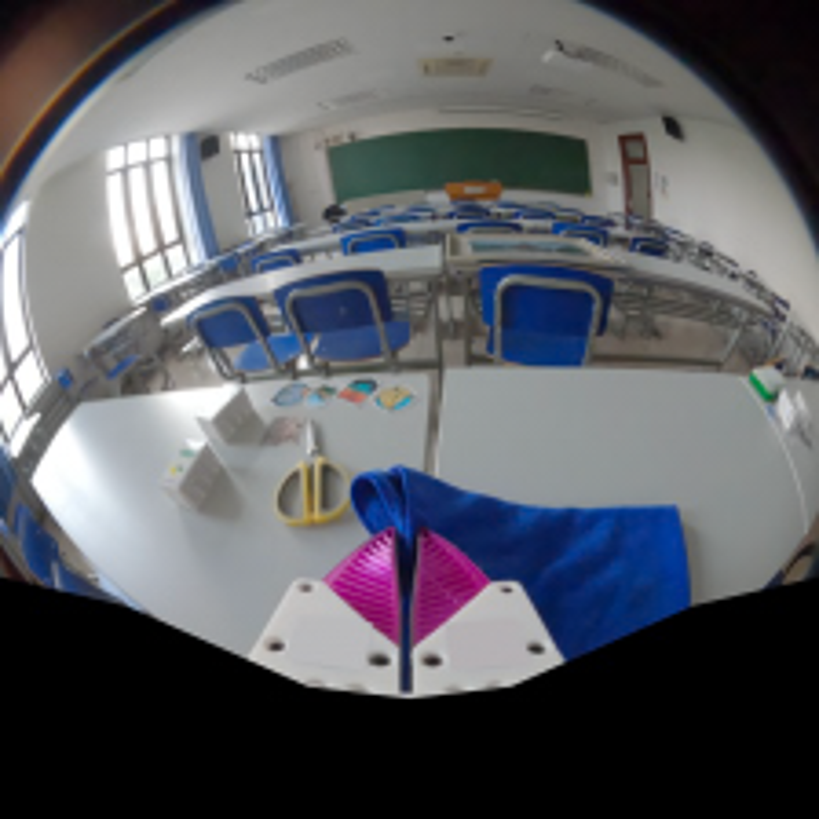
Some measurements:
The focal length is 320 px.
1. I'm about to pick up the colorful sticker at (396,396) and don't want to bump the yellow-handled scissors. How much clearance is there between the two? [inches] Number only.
3.7
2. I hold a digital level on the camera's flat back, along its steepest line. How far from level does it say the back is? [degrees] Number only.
51
